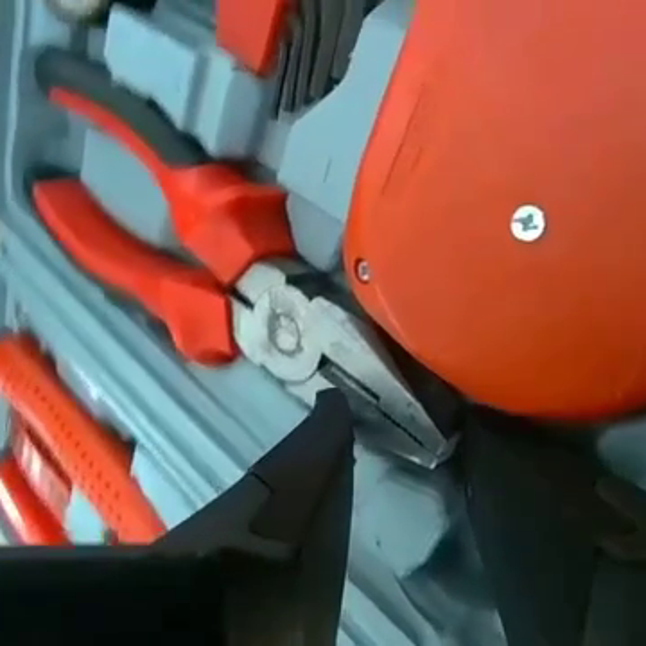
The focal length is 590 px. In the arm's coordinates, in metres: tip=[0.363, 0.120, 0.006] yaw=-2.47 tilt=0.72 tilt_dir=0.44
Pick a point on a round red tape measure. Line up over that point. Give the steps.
Round red tape measure: pixel (578, 205)
Spot straight below the gripper: (416, 424)
Offset right in the picture ~ 0.032 m
Offset up in the picture ~ 0.040 m
Picture right, in the arm's axes = (cos(yaw), sin(yaw)) = (cos(-2.47), sin(-2.47)) = (-0.783, -0.622)
Picture up, in the arm's axes = (-sin(yaw), cos(yaw)) = (0.622, -0.783)
Move = offset right * picture right + offset up * picture up = 0.032 * (-0.783, -0.622) + 0.040 * (0.622, -0.783) = (0.000, -0.051) m
Goal = tip + move = (0.363, 0.120) + (0.000, -0.051) = (0.363, 0.069) m
Distance to move = sqrt(0.000**2 + (-0.051)**2) = 0.051 m
Lined up already (within 0.02 m)? 0.051 >= 0.02, so no
